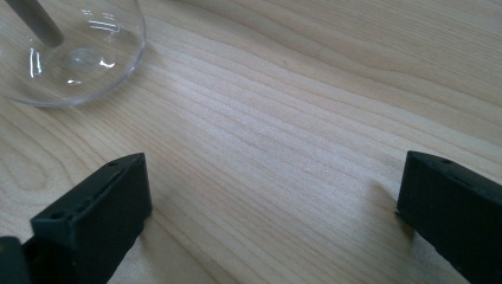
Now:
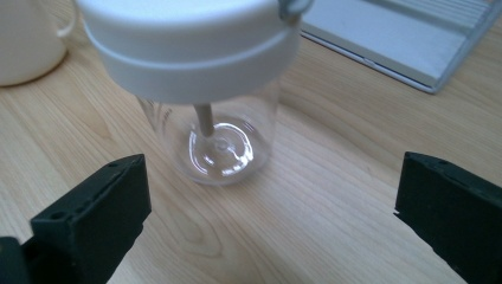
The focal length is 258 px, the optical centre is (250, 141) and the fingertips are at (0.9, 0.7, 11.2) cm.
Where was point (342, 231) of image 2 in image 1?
[247, 142]
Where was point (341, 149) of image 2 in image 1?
[249, 44]
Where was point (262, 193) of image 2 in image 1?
[136, 110]
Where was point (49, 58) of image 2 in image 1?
out of view
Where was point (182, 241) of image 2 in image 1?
[14, 191]
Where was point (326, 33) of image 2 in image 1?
out of view
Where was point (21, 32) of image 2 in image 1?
out of view
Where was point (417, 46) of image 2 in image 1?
out of view
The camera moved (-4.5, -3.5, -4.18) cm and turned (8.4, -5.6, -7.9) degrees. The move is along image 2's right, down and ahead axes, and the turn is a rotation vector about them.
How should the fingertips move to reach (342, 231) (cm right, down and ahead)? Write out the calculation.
Match in image 1: (247, 142)
Lens distortion: small
With the camera's turn undone = (247, 142) rotated by (-8.4, 5.6, 7.9) degrees = (270, 181)
Parallax in x = 270 − 342 = -72 px
Pixels from centre = 270 − 250 = 20 px
Depth = (focal length × move right − pixels from centre × move ahead) / parallax = (258 × (-4.5) − 20 × (-4.18)) / (-72) = (-1161 − (-83.6)) / (-72) = -1077.4 / (-72) = 15.0 cm
Right of the camera = (x − centre x) × depth / focal length = (342 − 250) × 15.0 / 258 = 5.3 cm
Down from the camera = (y − centre y) × depth / focal length = (231 − 141) × 15.0 / 258 = 5.2 cm
From the fingertips = (right, down, depth) − fingertips = (5.3, 5.2, 15.0) − (0.9, 0.7, 11.2) = (4.4, 4.5, 3.8) cm
Would the fingertips close on that exact spot? no
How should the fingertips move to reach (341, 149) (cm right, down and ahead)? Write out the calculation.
Match in image 1: (249, 44)
Lens distortion: small
With the camera's turn undone = (249, 44) rotated by (-8.4, 5.6, 7.9) degrees = (284, 87)
Parallax in y = 87 − 149 = -62 px
Pixels from centre = 87 − 141 = -54 px
Depth = (focal length × move down − pixels from centre × move ahead) / parallax = (258 × (-3.5) − (-54) × (-4.18)) / (-62) = (-903 − 225.72) / (-62) = -1128.72 / (-62) = 18.2 cm
Right of the camera = (x − centre x) × depth / focal length = (341 − 250) × 18.2 / 258 = 6.4 cm
Down from the camera = (y − centre y) × depth / focal length = (149 − 141) × 18.2 / 258 = 0.6 cm
From the fingertips = (right, down, depth) − fingertips = (6.4, 0.6, 18.2) − (0.9, 0.7, 11.2) = (5.5, -0.1, 7.0) cm
Would the fingertips close on that exact spot? no
